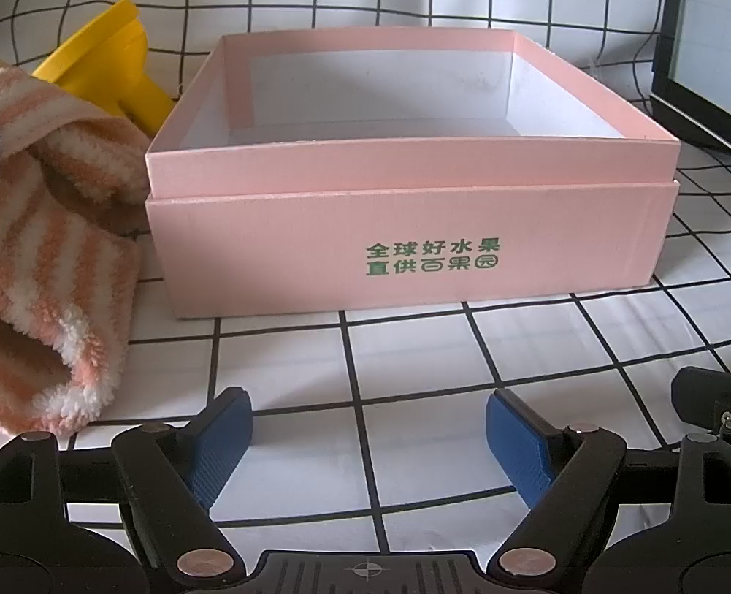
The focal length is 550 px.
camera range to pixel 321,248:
19.0 cm
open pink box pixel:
412,235
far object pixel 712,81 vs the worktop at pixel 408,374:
pixel 712,81
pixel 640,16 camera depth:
36.7 cm
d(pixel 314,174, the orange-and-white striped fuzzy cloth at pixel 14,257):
10.9 cm
